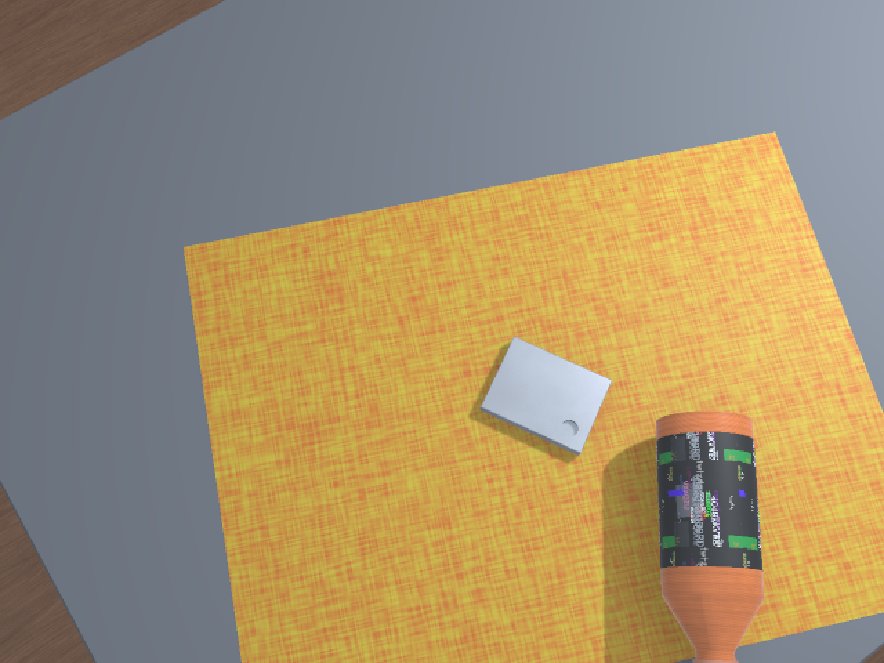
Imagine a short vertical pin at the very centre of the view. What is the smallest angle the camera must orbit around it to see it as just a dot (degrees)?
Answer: approx. 19°
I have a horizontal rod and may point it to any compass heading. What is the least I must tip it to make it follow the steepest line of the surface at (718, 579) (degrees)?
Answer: approx. 8°
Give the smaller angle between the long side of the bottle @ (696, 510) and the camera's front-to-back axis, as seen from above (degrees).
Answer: approx. 1°
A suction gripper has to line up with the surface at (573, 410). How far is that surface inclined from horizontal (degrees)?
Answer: approx. 0°
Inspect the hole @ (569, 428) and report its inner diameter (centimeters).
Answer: approx. 1.3 centimetres
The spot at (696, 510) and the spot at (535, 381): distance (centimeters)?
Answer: approx. 15.7 centimetres
